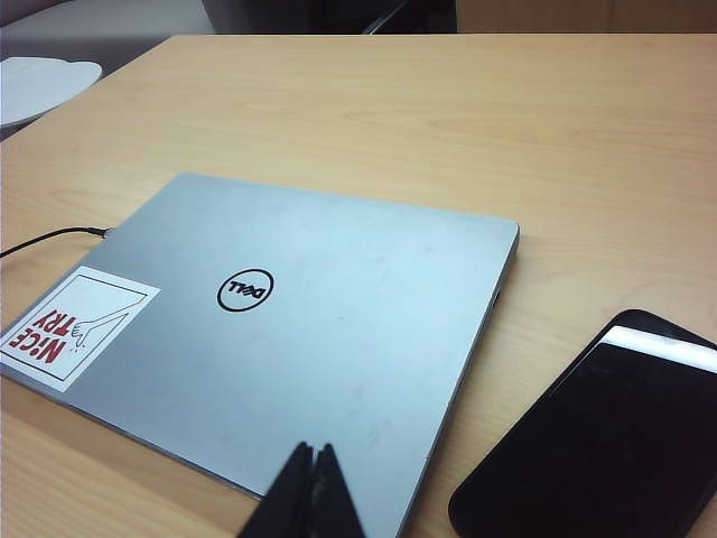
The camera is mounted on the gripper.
<question>Work out how far the surface at (303,483) is from the surface at (529,373). I need it in cm.</question>
<answer>23.1 centimetres.</answer>
<question>Work out how far the surface at (227,404) is from the surface at (430,445). I need it in cm.</question>
<answer>11.7 centimetres.</answer>
<question>Work out how far the surface at (561,257) is from the surface at (699,452). I need it in cm.</question>
<answer>15.0 centimetres.</answer>
<question>Looking at this photo, what's the depth of the surface at (227,404)? I need it in cm.</question>
<answer>29.0 centimetres.</answer>
